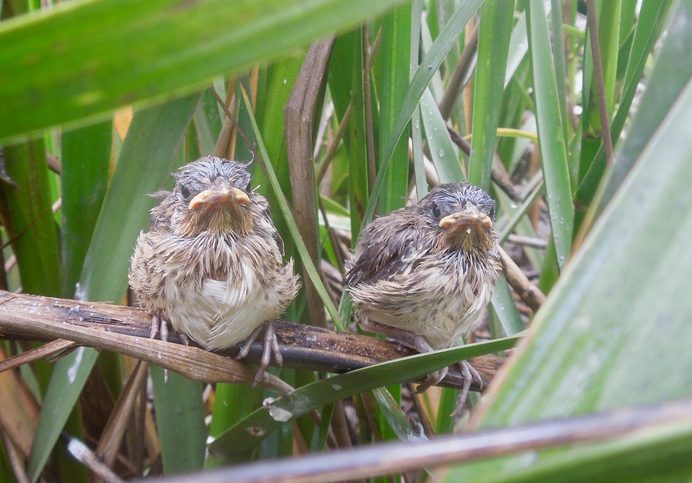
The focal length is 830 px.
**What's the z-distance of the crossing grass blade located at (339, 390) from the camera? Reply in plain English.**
I'd estimate 22.5 cm.

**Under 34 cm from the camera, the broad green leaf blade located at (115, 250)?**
yes

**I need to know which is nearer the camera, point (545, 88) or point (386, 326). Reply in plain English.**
Point (545, 88) is in front.

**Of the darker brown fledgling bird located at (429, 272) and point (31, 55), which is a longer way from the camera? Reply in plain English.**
The darker brown fledgling bird located at (429, 272) is further away.

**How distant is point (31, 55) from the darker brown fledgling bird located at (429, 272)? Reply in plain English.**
Around 16.7 cm.

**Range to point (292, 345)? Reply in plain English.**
23.7 cm, roughly.

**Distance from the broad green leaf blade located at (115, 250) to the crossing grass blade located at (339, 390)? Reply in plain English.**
It's about 7.9 cm.

